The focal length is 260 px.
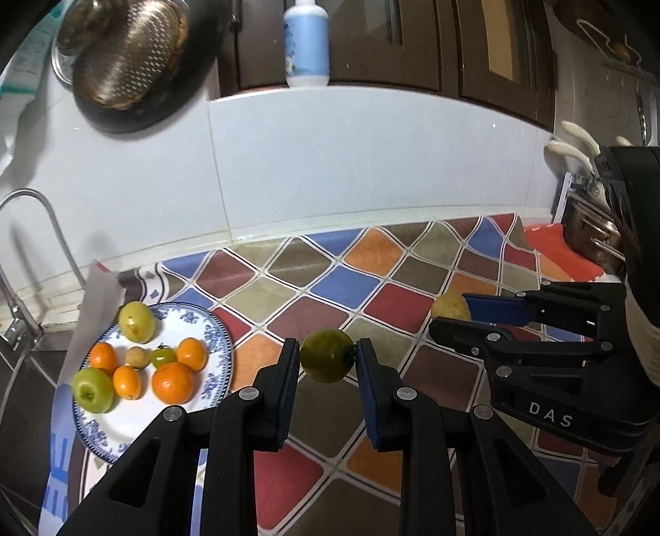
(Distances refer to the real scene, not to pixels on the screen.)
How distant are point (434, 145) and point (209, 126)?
318mm

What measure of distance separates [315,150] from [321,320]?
8.50 inches

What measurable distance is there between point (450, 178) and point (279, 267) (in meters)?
0.307

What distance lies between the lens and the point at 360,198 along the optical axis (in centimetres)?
36.5

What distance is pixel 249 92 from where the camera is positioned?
10.17 inches

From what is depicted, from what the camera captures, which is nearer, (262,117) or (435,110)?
(262,117)

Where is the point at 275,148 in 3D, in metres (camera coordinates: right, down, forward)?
(-0.069, -0.154, 0.302)

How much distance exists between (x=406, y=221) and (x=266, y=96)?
267 mm

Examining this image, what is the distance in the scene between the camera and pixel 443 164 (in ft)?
1.174

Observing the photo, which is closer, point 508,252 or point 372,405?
point 372,405

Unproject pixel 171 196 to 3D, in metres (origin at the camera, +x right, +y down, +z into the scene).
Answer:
(-0.217, -0.101, 0.298)

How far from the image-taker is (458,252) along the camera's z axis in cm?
38.4

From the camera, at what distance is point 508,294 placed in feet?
0.966

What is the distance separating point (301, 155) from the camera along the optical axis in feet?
1.032

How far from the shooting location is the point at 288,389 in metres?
0.085

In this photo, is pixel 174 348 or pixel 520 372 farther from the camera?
pixel 174 348

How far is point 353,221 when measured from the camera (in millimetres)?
372
